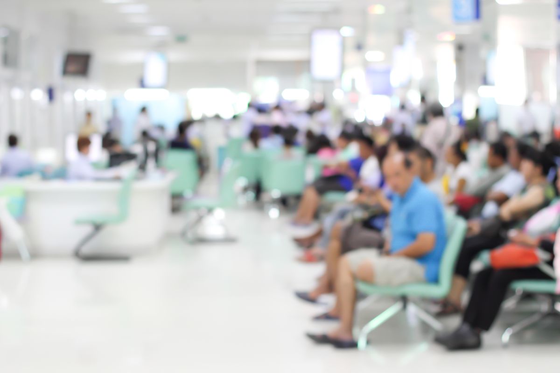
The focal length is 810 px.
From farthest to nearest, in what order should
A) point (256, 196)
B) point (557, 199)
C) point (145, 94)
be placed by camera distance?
point (145, 94) > point (256, 196) > point (557, 199)

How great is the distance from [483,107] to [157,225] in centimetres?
387

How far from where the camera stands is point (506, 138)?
7.71 m

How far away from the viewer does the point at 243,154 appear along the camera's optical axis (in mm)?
12734

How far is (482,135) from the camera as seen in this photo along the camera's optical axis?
30.5 ft

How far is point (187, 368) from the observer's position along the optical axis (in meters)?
4.55

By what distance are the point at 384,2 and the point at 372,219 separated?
9.93 meters

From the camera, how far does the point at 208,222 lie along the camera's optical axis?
1127 centimetres

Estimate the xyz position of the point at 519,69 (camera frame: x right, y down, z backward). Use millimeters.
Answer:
(2448, -1199, -8273)

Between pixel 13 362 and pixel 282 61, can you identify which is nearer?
pixel 13 362

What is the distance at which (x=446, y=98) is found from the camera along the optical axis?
46.2 feet

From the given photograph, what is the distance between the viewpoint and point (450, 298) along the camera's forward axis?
18.9 feet

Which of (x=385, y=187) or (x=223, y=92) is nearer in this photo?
(x=385, y=187)

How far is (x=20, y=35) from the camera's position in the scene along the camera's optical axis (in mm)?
17000

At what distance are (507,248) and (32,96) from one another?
1460cm

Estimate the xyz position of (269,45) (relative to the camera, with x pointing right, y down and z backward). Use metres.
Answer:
(-0.32, -4.50, -25.89)

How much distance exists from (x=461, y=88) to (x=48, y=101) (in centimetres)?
1111

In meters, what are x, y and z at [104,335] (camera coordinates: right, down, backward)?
(-1.14, 0.97, -5.27)

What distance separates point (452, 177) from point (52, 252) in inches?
165

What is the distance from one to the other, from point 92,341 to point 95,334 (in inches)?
7.3

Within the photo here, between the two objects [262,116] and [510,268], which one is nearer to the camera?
[510,268]

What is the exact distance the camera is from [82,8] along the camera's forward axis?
18250mm

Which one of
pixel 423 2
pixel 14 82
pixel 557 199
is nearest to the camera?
pixel 557 199
